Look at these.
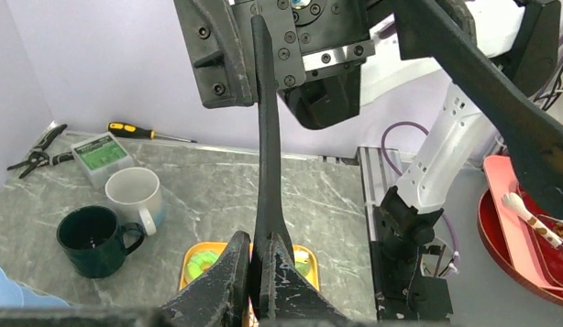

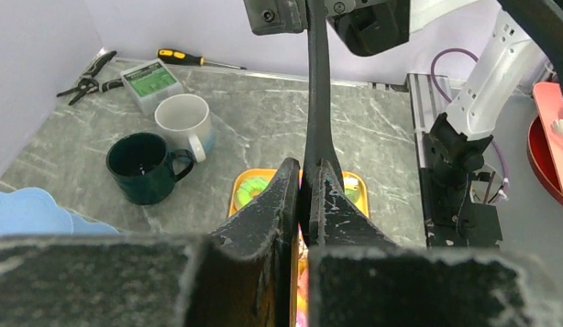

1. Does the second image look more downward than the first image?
yes
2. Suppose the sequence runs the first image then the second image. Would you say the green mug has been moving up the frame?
yes
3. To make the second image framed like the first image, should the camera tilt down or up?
up
